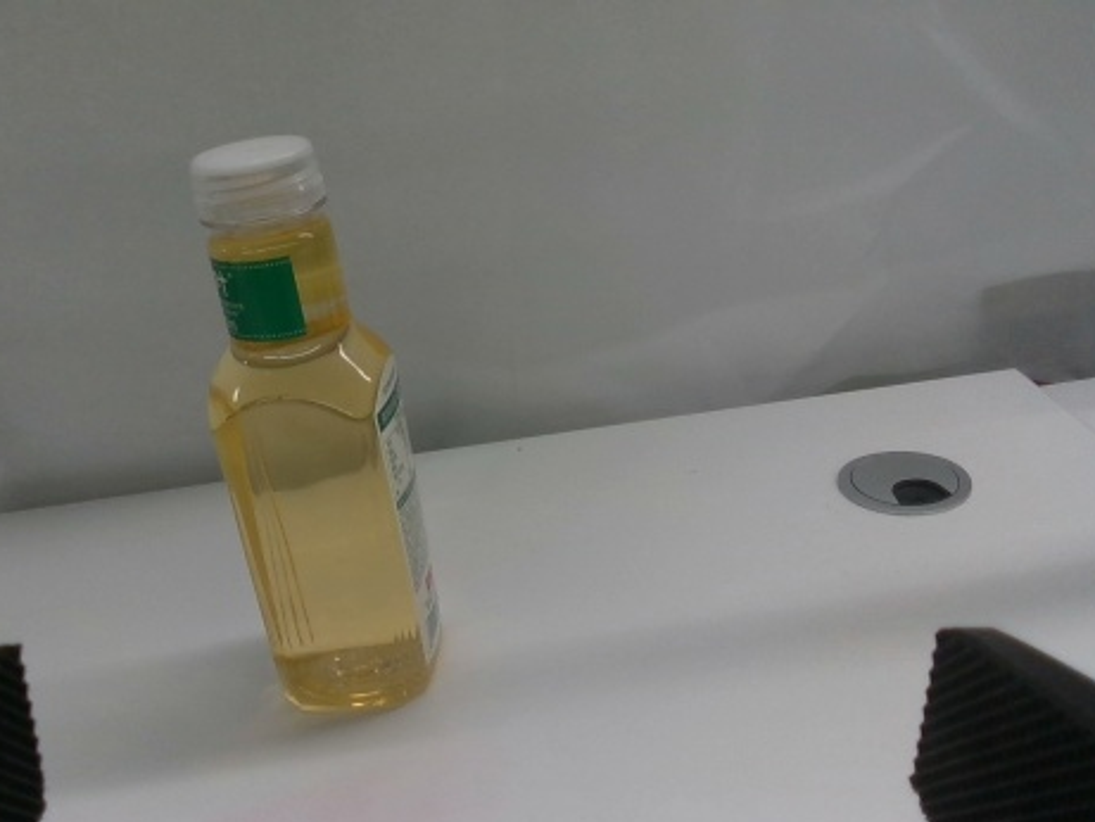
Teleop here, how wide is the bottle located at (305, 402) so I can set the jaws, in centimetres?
6.0
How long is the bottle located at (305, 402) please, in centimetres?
20.4
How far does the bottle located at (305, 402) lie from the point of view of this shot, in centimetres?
33.1
